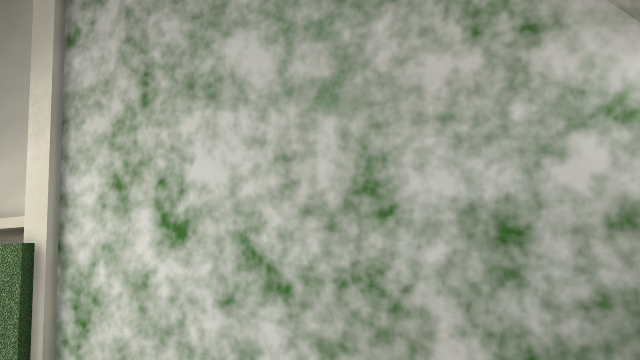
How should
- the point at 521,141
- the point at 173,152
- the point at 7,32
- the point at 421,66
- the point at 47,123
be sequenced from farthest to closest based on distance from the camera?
the point at 7,32 > the point at 47,123 > the point at 173,152 > the point at 421,66 > the point at 521,141

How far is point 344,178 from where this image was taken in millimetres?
1235

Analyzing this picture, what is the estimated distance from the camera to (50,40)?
5.066ft

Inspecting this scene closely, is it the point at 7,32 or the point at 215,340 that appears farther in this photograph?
the point at 7,32

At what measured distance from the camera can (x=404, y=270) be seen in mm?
1163

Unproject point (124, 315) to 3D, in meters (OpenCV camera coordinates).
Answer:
(-0.495, 0.343, 1.392)

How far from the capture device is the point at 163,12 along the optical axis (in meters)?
1.470

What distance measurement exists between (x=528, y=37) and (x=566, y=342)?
0.611 meters

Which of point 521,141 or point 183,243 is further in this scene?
point 183,243

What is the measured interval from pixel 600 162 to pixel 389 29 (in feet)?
1.719

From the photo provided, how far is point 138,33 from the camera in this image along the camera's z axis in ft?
4.888

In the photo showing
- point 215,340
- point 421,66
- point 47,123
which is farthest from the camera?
point 47,123

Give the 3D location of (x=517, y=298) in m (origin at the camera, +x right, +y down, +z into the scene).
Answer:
(0.388, 0.233, 1.080)

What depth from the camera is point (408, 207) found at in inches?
46.34

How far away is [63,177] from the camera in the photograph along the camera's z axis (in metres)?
1.517

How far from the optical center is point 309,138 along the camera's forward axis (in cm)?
127.7

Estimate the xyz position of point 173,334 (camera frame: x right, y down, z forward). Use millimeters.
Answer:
(-356, 375, 1336)

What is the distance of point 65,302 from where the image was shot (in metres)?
1.461

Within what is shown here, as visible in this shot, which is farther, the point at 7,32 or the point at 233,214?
the point at 7,32

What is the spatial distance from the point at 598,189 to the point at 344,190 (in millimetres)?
511

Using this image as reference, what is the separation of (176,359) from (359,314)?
0.475 m

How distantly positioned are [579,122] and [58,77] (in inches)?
52.81

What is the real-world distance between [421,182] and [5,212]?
1276 mm
